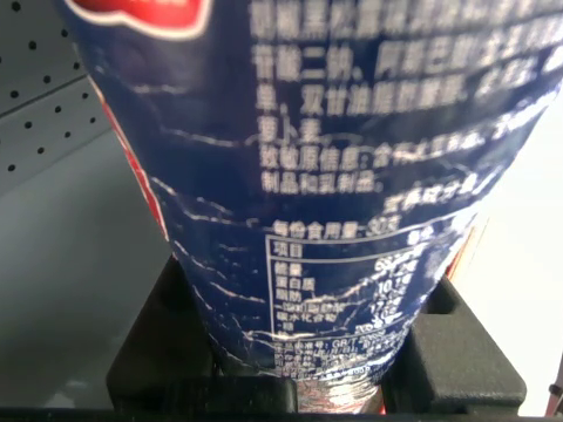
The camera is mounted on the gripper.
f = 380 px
> Who is nearer to the camera, pixel (17, 249) or pixel (75, 126)?
[A] pixel (17, 249)
[B] pixel (75, 126)
A
> Find the distance between pixel (114, 175) and the camera.
[A] 492 mm
[B] 1211 mm
[C] 313 mm
[D] 771 mm
C
> From this vantage point, how far off is pixel (40, 232)?
[A] 144 mm
[B] 272 mm
B
> What distance separates pixel (81, 84) from pixel (70, 79)?
10 mm
